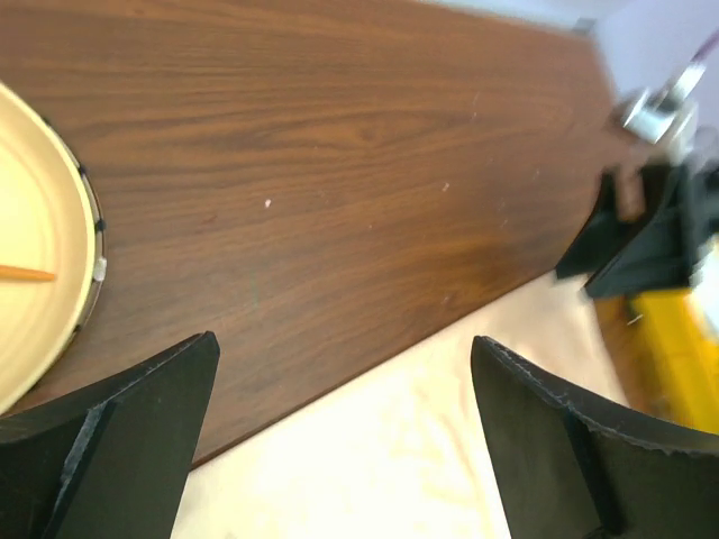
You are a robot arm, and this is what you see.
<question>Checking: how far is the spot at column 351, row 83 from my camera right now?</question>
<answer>It's 388 mm away.</answer>
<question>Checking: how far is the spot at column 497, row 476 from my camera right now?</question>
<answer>It's 120 mm away.</answer>
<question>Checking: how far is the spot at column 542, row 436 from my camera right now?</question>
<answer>It's 91 mm away.</answer>
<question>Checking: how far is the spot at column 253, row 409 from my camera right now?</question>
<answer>It's 271 mm away.</answer>
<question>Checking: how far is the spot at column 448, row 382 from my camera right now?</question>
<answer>It's 359 mm away.</answer>
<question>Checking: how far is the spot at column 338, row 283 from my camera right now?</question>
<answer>It's 328 mm away.</answer>
